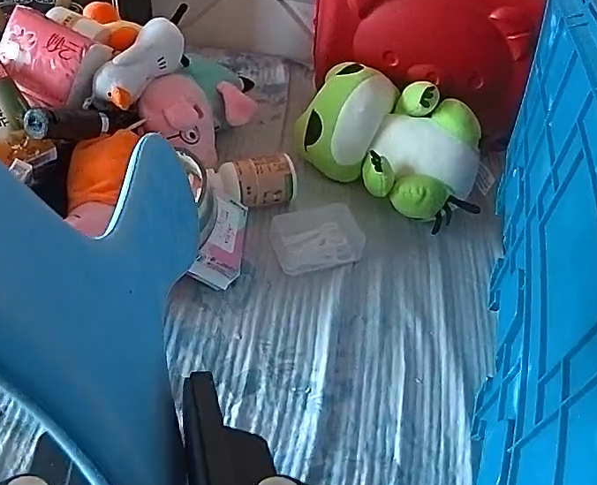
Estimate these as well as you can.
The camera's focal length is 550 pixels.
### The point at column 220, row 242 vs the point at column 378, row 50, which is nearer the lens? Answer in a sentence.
Out of the point at column 220, row 242 and the point at column 378, row 50, closest to the camera is the point at column 220, row 242.

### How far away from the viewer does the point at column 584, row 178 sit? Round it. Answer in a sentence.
Seen from the camera, the point at column 584, row 178 lies at a depth of 12 inches.

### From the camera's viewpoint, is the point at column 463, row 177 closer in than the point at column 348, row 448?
no

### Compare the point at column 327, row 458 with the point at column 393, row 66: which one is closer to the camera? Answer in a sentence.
Looking at the point at column 327, row 458 and the point at column 393, row 66, what sits nearer the lens is the point at column 327, row 458.

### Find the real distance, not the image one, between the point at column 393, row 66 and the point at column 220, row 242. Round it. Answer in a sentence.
The point at column 220, row 242 lies at a distance from the point at column 393, row 66 of about 12 inches.

